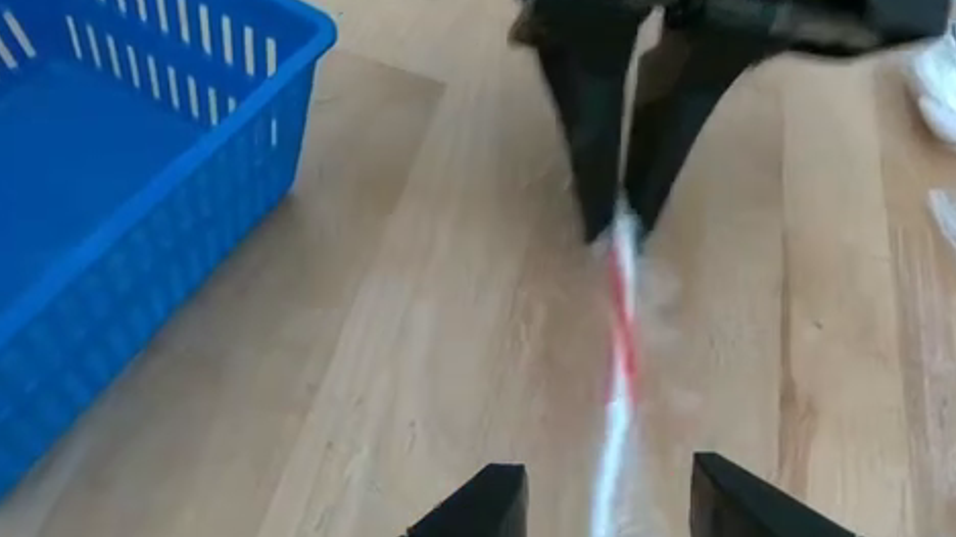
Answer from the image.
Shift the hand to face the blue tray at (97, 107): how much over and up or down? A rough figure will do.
0.15 m to the left and 0.06 m up
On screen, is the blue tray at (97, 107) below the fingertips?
no
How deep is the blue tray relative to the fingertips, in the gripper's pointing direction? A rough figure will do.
roughly 0.12 m
